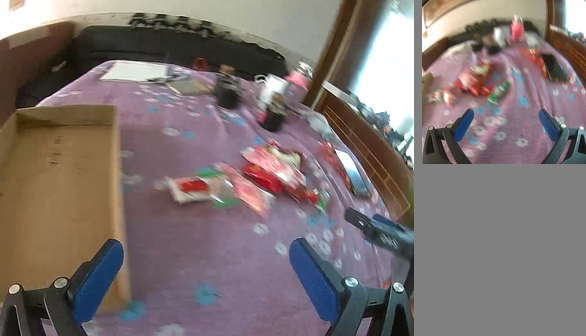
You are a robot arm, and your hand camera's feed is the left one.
Question: Give me the depth of the matt purple floral cloth tablecloth near [216, 261]. I need it in cm. A rough figure will do.
Answer: 19

Question: Please report the distance between the lens and the plain brown cardboard box near [39, 181]. I need it in cm. A rough figure will do.
Answer: 18

Question: Less than 10 cm from the camera: is that where the surface at [322, 284] is? Reply YES or NO.
Answer: YES

Question: How far away does the surface at [242, 290] sit from the point where this was shot? I need it in cm. A rough figure will do.
Answer: 17

Question: Of the surface at [194, 198] and the surface at [337, 137], which is a longer way from the camera?
Answer: surface at [337, 137]

Question: At what distance from the camera does the surface at [190, 260] appear? I need it in cm. A rough figure will do.
Answer: 19

